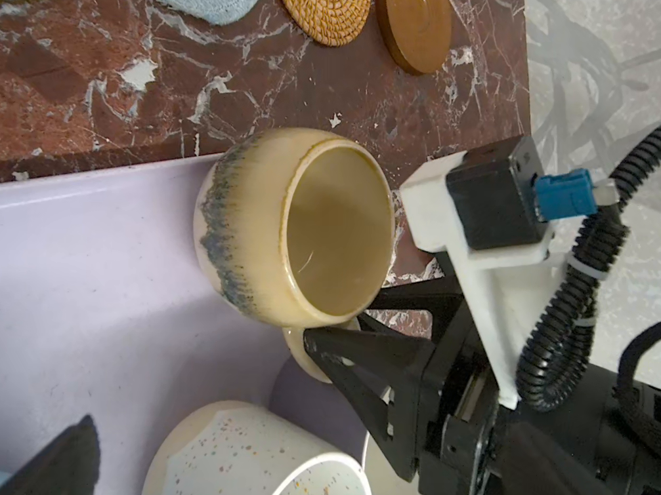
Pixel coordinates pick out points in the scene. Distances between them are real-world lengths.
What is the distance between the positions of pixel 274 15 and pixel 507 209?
0.217m

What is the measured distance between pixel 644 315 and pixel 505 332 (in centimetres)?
60.7

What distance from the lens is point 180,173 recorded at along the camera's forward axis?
245 mm

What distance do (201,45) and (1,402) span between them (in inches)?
7.91

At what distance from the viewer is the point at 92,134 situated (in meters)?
0.214

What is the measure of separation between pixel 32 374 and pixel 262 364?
136mm

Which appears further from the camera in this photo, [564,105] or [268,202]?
[564,105]

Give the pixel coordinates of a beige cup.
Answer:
(285, 227)

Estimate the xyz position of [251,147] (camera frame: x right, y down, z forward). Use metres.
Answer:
(-0.039, -0.046, 0.211)

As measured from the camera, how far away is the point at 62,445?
0.085 m

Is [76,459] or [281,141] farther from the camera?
[281,141]

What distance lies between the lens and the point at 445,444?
179 millimetres

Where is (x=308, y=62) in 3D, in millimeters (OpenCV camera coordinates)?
(-17, -129, 318)

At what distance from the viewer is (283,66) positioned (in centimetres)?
30.1

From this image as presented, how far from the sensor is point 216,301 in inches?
10.70

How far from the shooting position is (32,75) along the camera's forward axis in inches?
7.56

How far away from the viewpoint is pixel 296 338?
261 mm

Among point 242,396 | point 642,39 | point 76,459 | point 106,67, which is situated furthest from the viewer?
point 642,39
